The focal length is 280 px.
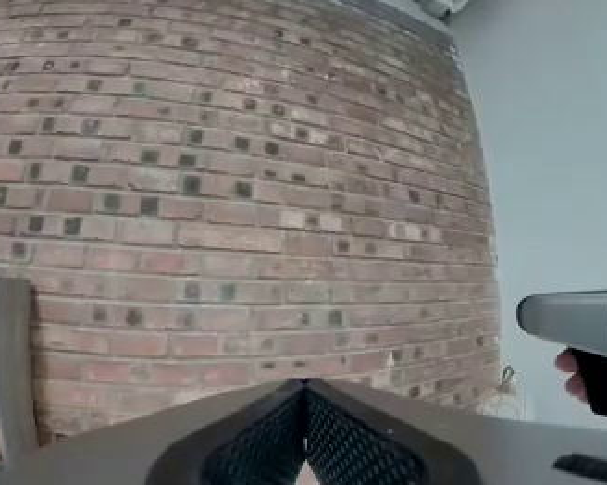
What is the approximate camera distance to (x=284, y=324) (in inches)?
24.14

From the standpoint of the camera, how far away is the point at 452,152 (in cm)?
92.9

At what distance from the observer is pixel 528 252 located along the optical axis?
2.761 feet

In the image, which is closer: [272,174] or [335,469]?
[335,469]

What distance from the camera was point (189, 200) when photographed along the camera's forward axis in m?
0.579

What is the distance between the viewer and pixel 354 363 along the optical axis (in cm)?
66.1

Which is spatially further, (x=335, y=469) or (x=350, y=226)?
(x=350, y=226)

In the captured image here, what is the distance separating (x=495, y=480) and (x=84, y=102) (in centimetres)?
82.0

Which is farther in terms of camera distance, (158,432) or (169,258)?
(169,258)

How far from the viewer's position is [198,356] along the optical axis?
0.538 m

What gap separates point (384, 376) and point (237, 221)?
54.9 cm

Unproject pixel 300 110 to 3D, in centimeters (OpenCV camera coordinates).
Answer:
(-0.7, -36.0, 71.7)

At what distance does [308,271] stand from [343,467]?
58.0 centimetres

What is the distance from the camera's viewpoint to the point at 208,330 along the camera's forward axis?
0.554 m

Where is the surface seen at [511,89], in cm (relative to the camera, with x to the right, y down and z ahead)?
(83.5, -61.7, 89.0)

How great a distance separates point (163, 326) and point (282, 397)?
52.4 centimetres

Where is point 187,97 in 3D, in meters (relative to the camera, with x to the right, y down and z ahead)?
(-0.280, -0.355, 0.608)

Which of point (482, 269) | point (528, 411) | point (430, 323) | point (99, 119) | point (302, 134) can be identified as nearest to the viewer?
point (528, 411)

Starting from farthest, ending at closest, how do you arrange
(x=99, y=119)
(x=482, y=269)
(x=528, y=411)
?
(x=482, y=269), (x=99, y=119), (x=528, y=411)

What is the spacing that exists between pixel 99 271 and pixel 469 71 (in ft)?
5.105

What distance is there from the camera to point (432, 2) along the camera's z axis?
1.061 metres

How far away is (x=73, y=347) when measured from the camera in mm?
445

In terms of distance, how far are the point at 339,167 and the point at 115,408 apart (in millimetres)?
774
